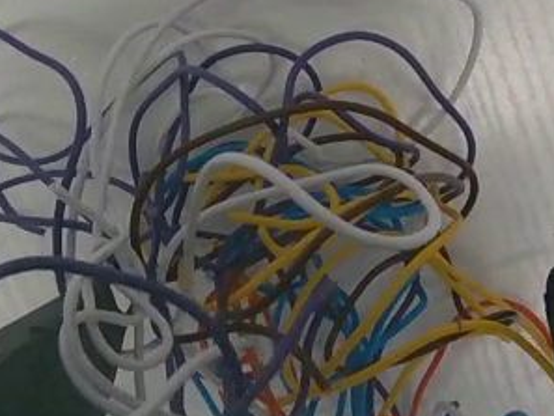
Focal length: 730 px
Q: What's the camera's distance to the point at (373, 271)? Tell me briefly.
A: The point at (373, 271) sits 18.6 cm from the camera.
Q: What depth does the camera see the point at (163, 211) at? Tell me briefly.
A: The range from the camera to the point at (163, 211) is 18.1 cm.
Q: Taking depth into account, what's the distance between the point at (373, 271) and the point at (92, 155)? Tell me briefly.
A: The distance separating the point at (373, 271) and the point at (92, 155) is roughly 7.8 cm.
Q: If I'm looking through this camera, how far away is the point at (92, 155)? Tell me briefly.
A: The distance from the camera to the point at (92, 155) is 19.1 cm.
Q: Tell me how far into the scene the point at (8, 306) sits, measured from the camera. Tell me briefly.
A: From where the picture was taken, the point at (8, 306) is about 20.2 cm away.
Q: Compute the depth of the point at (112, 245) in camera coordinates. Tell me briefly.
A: The estimated depth of the point at (112, 245) from the camera is 18.2 cm.
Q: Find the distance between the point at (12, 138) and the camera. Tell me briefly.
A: The point at (12, 138) is at a depth of 19.5 cm.
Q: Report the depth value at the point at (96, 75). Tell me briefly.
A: The distance between the lens and the point at (96, 75) is 19.0 cm.
